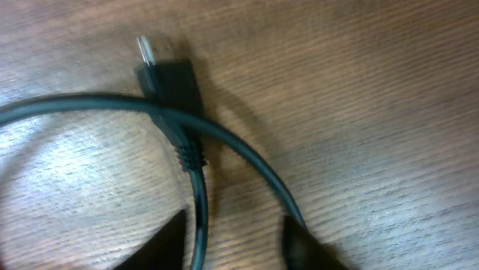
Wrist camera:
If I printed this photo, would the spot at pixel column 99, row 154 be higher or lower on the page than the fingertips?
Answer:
Higher.
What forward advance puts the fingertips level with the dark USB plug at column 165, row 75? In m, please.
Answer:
0.025 m.
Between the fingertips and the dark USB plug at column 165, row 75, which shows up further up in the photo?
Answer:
The dark USB plug at column 165, row 75.
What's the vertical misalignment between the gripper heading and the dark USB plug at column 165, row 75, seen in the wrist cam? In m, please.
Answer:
Up by 0.052 m.
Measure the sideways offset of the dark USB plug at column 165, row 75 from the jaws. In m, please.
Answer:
Left by 0.028 m.
